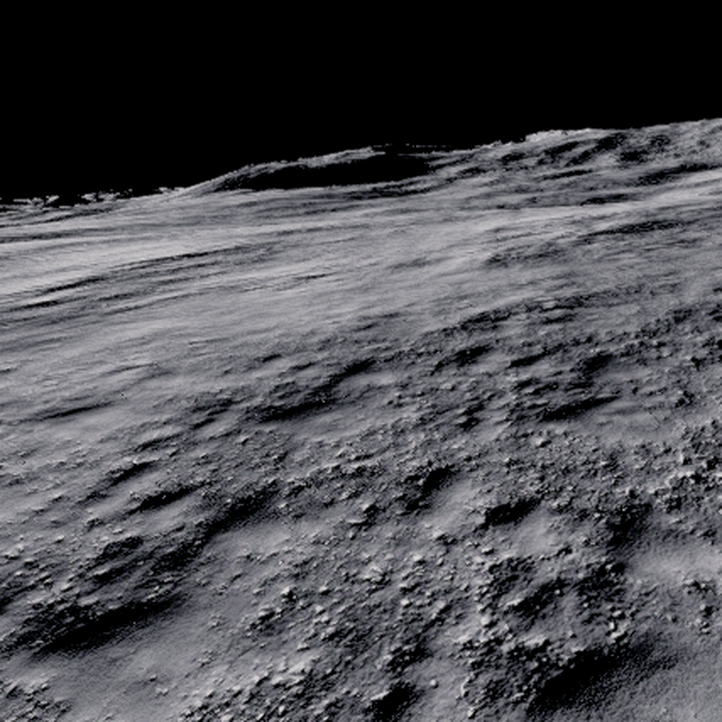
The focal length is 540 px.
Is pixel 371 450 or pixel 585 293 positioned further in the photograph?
pixel 585 293

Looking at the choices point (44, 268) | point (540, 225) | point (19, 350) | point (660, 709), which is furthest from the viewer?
point (44, 268)

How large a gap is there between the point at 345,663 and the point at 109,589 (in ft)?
8.72

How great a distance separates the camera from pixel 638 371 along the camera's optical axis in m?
7.90

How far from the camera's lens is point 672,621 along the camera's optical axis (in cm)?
376

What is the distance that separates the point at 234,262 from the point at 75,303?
6.96 m

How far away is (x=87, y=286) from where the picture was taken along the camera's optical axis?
24.2 meters

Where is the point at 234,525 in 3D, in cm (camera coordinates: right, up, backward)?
(-135, -181, -598)

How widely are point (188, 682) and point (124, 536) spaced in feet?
7.91

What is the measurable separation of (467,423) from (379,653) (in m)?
3.73

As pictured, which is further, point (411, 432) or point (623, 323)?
point (623, 323)

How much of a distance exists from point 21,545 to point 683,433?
7.76 metres

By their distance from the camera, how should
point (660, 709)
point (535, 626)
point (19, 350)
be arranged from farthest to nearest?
point (19, 350)
point (535, 626)
point (660, 709)

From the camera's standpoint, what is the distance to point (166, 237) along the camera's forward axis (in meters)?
44.4

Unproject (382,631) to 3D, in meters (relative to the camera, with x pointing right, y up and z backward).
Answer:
(0.19, -2.21, -4.23)

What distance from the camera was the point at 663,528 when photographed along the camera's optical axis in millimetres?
4696

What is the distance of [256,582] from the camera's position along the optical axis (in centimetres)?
506

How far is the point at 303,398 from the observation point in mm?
8946

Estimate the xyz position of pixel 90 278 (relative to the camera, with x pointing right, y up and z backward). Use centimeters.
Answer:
(-1188, 355, -2643)

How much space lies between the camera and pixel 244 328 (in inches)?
531

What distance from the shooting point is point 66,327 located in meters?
16.7

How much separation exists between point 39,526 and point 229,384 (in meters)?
3.96

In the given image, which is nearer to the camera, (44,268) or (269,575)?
(269,575)
